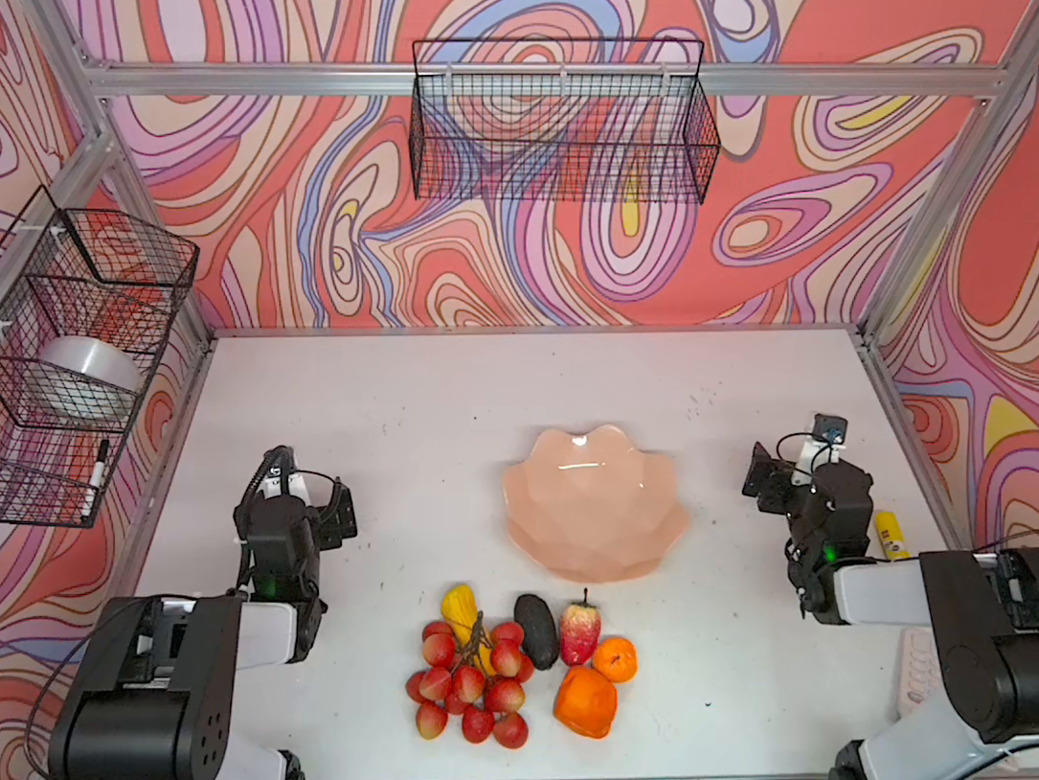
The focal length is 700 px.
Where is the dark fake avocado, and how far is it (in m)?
(541, 638), 0.845 m
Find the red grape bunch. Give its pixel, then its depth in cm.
(455, 679), 79.1 cm
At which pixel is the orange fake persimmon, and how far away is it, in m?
(586, 697), 0.783 m
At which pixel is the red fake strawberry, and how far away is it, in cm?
(580, 624), 85.3 cm
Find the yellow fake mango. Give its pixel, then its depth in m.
(460, 605), 0.871 m
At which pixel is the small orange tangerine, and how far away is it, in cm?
(615, 657), 83.2 cm
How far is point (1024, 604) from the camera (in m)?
0.535
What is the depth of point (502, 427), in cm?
110.6
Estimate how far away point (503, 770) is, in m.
0.793
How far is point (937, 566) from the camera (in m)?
0.521
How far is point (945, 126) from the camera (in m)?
0.996
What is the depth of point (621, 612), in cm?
91.4
